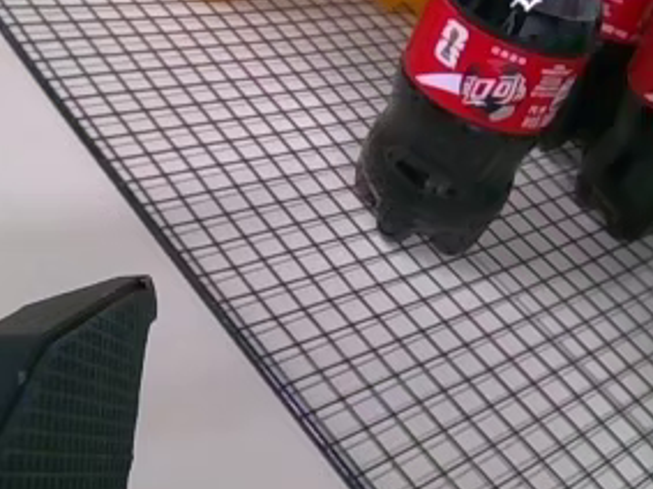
* **further back: the spot at pixel (621, 151) or the spot at pixel (220, 275):** The spot at pixel (621, 151).
* **further back: the spot at pixel (485, 291) or the spot at pixel (280, 40):** The spot at pixel (280, 40).
* **the spot at pixel (494, 275) depth (from camera):** 15.4 inches.
* **depth of the spot at pixel (402, 91):** 14.8 inches.
* **the spot at pixel (107, 107) depth from viewpoint:** 15.1 inches.
* **distance between the spot at pixel (621, 151) and the spot at pixel (280, 40):** 7.1 inches.
